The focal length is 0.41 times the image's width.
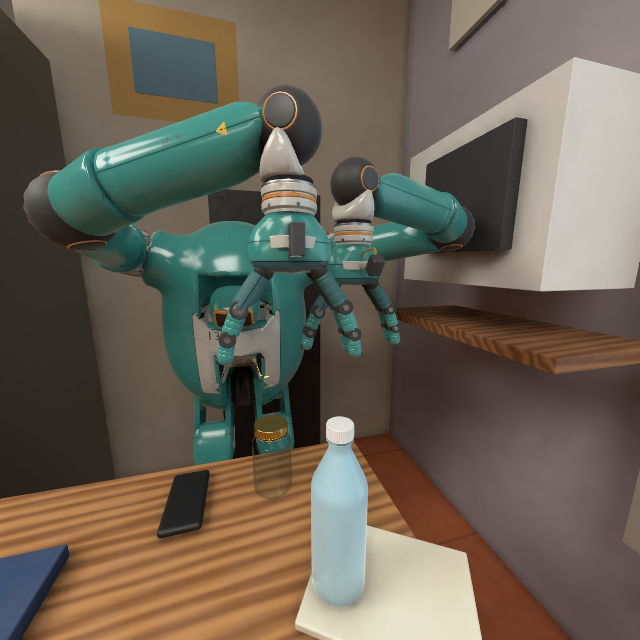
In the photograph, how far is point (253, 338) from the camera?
0.68 meters

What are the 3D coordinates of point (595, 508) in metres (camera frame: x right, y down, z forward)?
(0.784, 0.536, 0.811)

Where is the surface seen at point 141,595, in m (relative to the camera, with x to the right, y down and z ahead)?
(-0.226, 0.348, 0.360)

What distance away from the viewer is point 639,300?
2.292 feet

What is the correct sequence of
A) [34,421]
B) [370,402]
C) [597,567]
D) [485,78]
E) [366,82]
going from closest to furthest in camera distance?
1. [597,567]
2. [34,421]
3. [485,78]
4. [366,82]
5. [370,402]

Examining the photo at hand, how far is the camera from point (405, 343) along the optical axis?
5.652 feet

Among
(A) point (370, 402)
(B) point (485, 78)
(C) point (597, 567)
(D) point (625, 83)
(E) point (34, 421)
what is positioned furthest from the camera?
(A) point (370, 402)

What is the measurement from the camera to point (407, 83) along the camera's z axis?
5.145 ft

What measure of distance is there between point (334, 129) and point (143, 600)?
181.8cm

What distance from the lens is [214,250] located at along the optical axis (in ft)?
2.13

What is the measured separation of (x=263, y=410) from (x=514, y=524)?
1.10m

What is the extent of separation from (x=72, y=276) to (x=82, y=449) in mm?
741

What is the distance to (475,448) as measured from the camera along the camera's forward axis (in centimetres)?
123.1

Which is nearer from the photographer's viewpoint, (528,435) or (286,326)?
(286,326)

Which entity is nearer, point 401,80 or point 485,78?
point 485,78

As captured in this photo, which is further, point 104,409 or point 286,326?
point 104,409

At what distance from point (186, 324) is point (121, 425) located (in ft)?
4.13

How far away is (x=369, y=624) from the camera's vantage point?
32.2 centimetres

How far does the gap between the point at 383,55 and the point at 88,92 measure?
143.0cm

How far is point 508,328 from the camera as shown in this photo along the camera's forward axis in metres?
0.72

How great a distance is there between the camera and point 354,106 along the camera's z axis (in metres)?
1.52

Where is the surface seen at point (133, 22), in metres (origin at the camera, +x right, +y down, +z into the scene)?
(-0.800, -1.276, 1.223)

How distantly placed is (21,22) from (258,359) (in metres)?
1.70
